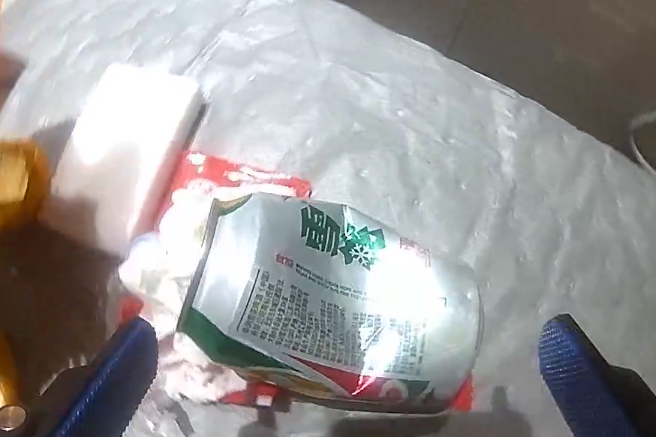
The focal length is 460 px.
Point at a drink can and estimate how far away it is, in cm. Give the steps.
Position in the image: (341, 290)
Edge pixels: (310, 400), (363, 213)
Apparent size = √((363 - 310)² + (400 - 213)²) = 194 px
True size ≈ 7.4 cm
Depth = focal length · true size / apparent size = 460 · 7.4 / 194 = 17.5 cm
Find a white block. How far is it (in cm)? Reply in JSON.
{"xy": [131, 147], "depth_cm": 22.8}
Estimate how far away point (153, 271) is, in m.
0.188
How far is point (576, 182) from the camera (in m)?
0.263
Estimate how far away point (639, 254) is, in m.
0.248
